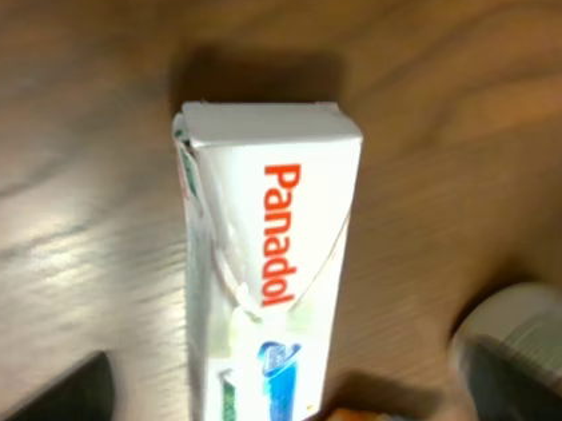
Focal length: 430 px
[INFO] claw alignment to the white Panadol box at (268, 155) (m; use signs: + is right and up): (-0.003, 0.041)
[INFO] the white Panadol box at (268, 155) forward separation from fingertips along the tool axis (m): 0.035
